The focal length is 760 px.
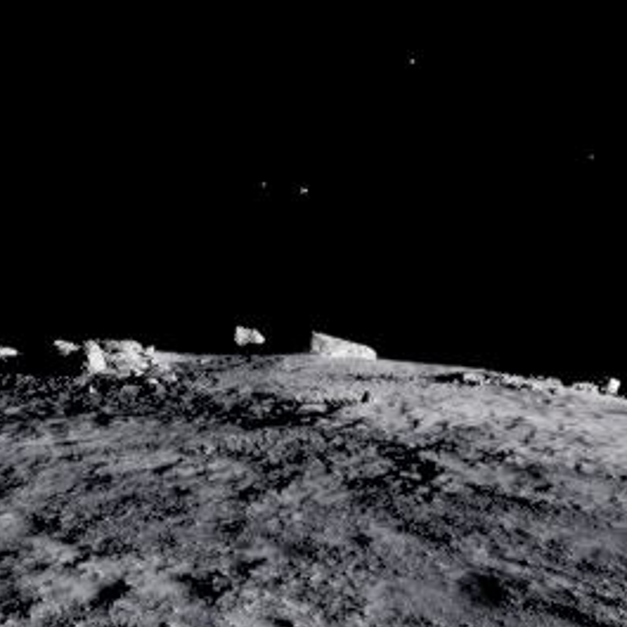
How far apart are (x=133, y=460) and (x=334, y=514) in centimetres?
629

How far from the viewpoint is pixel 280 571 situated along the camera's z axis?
29.5 feet

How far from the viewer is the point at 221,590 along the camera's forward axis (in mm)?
8032

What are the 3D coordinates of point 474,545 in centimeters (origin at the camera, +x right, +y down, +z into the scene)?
(212, 326, 1073)

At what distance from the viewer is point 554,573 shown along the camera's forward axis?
9.49 m

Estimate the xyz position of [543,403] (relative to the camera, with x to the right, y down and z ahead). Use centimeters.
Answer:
(1004, 456, 3767)

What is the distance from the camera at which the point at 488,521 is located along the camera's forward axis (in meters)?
12.2

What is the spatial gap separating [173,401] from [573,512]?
2338 cm

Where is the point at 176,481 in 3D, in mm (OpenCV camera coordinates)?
(-2716, 3399, 14535)

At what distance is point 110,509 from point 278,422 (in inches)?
544

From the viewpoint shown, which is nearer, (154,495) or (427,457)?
(154,495)

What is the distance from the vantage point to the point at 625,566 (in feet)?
33.1

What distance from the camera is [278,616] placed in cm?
712

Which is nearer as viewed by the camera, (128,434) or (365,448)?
(365,448)

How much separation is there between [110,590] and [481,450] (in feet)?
44.1

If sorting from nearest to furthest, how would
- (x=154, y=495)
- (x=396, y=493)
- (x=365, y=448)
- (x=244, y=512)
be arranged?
1. (x=244, y=512)
2. (x=154, y=495)
3. (x=396, y=493)
4. (x=365, y=448)

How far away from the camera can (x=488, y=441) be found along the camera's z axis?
70.8ft

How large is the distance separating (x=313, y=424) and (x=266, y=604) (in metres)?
17.4

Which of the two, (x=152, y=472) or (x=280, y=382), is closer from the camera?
(x=152, y=472)

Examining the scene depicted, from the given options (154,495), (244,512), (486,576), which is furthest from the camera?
(154,495)

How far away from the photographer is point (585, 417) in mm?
31425

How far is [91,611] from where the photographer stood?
6816 mm

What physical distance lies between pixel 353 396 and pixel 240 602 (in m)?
28.5
